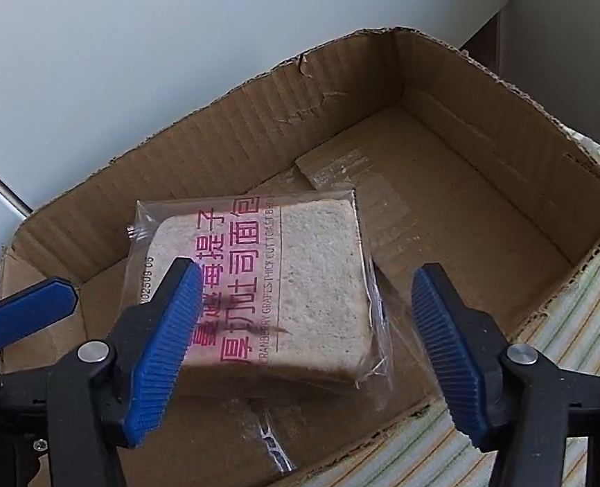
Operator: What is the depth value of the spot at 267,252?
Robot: 17.8 cm
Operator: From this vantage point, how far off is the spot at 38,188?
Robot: 22.8 cm
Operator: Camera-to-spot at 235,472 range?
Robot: 17.0 cm
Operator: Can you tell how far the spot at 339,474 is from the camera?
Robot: 16.5 cm
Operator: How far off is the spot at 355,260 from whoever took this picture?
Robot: 17.3 cm
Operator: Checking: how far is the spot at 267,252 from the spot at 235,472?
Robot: 10.1 cm
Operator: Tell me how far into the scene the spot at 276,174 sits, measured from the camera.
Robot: 25.2 cm
